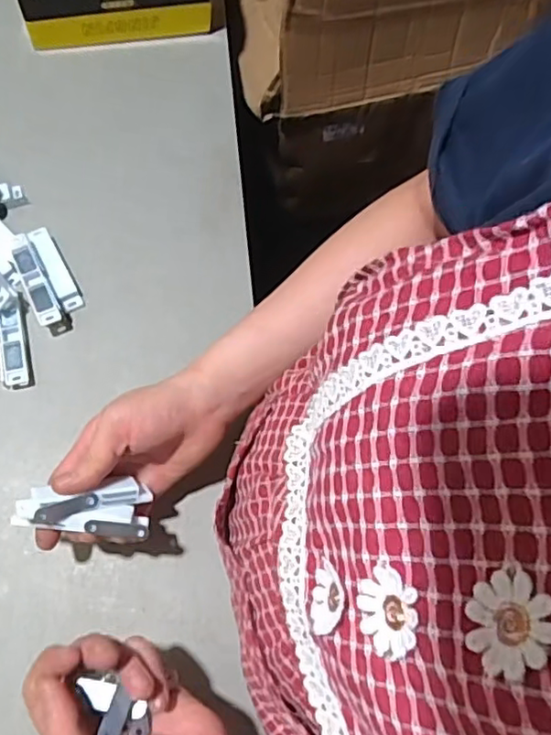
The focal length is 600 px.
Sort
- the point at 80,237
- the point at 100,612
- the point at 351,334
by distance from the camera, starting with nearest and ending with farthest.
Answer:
1. the point at 351,334
2. the point at 100,612
3. the point at 80,237

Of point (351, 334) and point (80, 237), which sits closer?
point (351, 334)

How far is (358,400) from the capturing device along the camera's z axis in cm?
24.2

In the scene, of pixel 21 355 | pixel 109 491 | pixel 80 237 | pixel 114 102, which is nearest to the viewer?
pixel 109 491

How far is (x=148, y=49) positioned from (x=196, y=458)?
0.479 m

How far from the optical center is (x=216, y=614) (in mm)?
467

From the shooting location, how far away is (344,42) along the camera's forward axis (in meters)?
0.658

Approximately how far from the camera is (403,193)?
1.492ft

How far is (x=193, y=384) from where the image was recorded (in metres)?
0.419

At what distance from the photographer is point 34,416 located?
494 mm

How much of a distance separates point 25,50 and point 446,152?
50.8cm

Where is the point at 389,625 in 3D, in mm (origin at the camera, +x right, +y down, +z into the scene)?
(35, 86, 212)

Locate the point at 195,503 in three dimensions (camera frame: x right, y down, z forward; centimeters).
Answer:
(-7.0, 11.0, 48.9)

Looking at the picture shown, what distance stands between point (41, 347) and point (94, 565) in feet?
0.638

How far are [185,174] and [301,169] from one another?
27.4 cm

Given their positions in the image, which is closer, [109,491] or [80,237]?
[109,491]

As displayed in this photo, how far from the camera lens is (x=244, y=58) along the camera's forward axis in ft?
2.384

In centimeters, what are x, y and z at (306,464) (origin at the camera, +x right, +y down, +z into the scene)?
(1.1, 4.4, 28.5)

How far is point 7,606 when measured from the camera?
44.4cm

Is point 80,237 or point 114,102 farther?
point 114,102

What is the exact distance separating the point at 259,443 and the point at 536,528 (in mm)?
236

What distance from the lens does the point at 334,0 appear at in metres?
0.611

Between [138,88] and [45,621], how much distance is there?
538 millimetres
